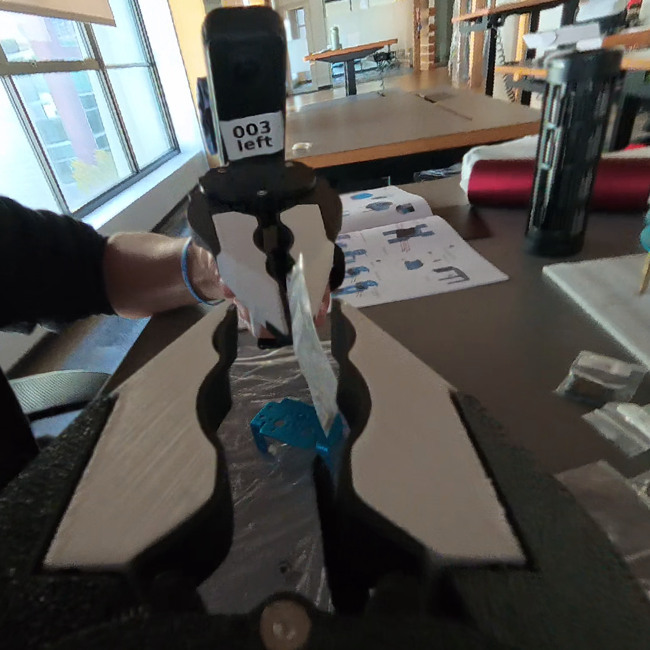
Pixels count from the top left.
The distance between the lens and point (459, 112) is 54in.
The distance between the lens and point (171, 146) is 186in.
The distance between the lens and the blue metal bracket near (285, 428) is 11in.
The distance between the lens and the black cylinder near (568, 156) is 17in.
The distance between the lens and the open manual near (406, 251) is 21in.
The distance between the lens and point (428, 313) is 16in.
